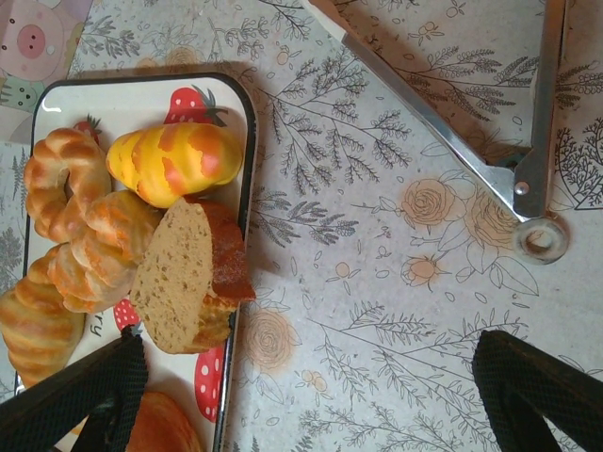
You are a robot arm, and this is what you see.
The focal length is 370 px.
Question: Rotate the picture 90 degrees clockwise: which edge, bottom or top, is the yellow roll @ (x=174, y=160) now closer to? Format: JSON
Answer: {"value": "top"}

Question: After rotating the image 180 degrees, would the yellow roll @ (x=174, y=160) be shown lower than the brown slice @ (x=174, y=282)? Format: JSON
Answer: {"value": "yes"}

